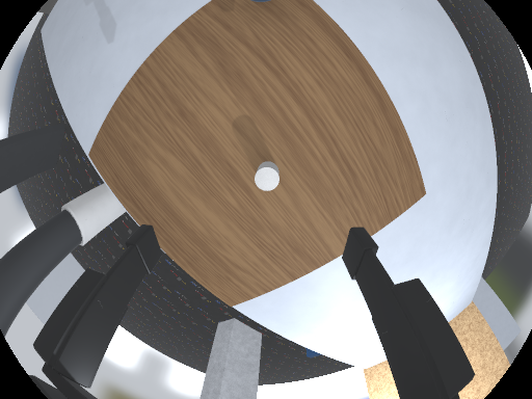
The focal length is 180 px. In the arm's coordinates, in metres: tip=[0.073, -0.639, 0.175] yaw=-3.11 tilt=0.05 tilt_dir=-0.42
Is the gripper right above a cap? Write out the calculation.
Cap: at (267, 176)
Going straight down, the gripper lands at: (261, 185)
Offset right in the picture ≈ 0.008 m
Offset up in the picture ≈ 0.017 m
Picture right, in the arm's axes = (cos(yaw), sin(yaw)) = (cos(-3.11), sin(-3.11)) = (-1.000, -0.032)
Picture up, in the arm's axes = (-sin(yaw), cos(yaw)) = (0.032, -1.000)
Move = offset right · picture right + offset up · picture up = 0.008 · (-1.000, -0.032) + 0.017 · (0.032, -1.000) = (-0.007, -0.017) m
Goal = tip + move = (0.073, -0.639) + (-0.007, -0.017) = (0.066, -0.656) m
Length of the move = √((-0.007)² + (-0.017)²) = 0.018 m
Lined up (within 0.02 m)? 0.018 < 0.02, so yes
